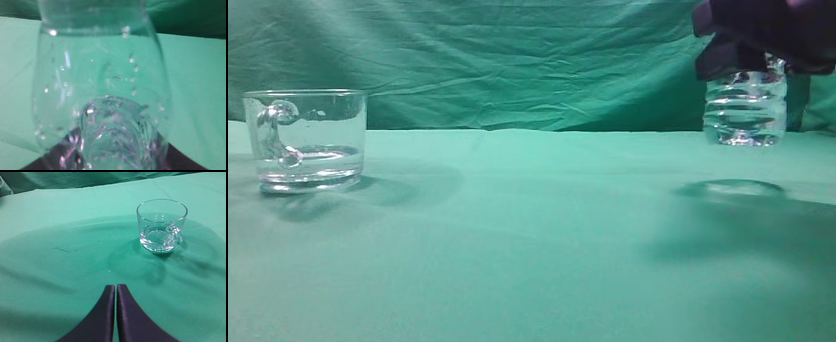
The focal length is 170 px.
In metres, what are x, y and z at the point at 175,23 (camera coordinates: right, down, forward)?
(0.149, -0.133, 0.420)

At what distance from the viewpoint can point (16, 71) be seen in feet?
1.085

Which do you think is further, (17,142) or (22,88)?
(22,88)

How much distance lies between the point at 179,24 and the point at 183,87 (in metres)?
0.202

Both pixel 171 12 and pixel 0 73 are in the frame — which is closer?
pixel 0 73

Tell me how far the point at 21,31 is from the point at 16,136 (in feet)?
1.084

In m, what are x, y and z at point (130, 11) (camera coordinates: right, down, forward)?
(0.039, -0.160, 0.414)

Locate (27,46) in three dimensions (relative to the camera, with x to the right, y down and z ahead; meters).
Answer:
(-0.198, -0.075, 0.402)

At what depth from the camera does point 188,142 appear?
21.0 centimetres

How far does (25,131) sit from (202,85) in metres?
0.274

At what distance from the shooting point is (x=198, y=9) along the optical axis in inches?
15.31

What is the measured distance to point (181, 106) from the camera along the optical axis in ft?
0.832

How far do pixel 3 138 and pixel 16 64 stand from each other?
17.2 cm

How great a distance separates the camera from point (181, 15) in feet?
1.331

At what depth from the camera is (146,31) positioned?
16.20 inches

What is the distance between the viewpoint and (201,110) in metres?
0.246

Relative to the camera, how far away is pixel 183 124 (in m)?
0.231

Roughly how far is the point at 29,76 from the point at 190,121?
0.908 ft

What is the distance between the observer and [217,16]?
389 millimetres

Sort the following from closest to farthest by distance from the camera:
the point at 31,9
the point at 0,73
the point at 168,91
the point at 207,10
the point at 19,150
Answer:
the point at 19,150
the point at 168,91
the point at 0,73
the point at 207,10
the point at 31,9

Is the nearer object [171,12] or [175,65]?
[175,65]

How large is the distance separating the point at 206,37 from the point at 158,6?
14.0cm

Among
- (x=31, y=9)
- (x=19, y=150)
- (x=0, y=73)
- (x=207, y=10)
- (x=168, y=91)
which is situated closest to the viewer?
(x=19, y=150)
